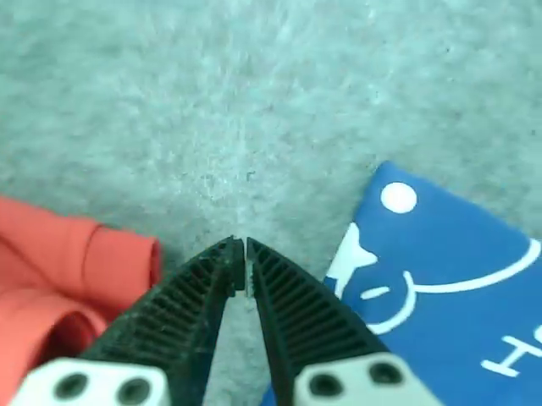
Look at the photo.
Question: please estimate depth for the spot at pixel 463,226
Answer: 5.0in.

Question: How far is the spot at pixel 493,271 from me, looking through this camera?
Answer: 5.1in.

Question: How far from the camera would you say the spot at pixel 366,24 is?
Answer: 5.1in.

